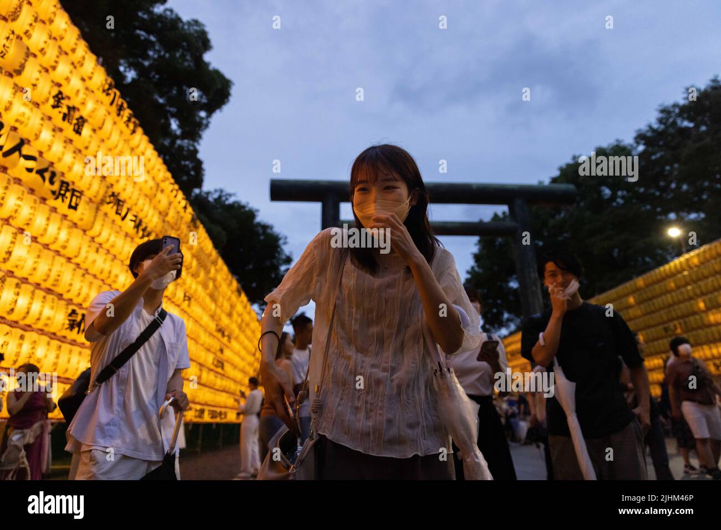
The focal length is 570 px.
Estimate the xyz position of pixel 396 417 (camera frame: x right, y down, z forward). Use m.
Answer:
(0.09, 0.38, 1.43)

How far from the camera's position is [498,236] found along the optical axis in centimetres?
971

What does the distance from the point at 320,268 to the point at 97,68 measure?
250 inches

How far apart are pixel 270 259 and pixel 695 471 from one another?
23.4m

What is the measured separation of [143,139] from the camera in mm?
8336

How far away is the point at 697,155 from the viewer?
22516 millimetres

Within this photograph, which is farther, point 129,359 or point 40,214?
point 40,214

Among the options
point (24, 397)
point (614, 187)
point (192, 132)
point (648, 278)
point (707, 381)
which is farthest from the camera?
point (614, 187)

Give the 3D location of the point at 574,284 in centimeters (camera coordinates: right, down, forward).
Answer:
(117, 11, 311)

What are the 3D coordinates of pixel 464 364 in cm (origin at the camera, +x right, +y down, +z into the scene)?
(72, 69, 393)

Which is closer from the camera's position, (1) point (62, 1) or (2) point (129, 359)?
(2) point (129, 359)

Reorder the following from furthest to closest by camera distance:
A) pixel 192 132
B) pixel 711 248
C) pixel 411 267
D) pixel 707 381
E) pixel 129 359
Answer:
pixel 192 132 → pixel 711 248 → pixel 707 381 → pixel 129 359 → pixel 411 267

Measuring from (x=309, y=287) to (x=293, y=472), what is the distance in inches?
21.1

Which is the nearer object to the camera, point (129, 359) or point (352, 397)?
point (352, 397)

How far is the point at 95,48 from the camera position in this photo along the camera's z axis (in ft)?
47.1

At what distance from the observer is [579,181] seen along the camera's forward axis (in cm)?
2850

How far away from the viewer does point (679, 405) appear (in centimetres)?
709

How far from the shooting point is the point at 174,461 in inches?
109

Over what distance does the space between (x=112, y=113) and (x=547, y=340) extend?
6.32 m

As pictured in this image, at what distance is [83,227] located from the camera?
6324 millimetres

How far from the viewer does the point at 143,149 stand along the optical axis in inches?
328

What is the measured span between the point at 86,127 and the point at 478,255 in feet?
90.6

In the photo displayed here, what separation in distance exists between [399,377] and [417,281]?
255mm
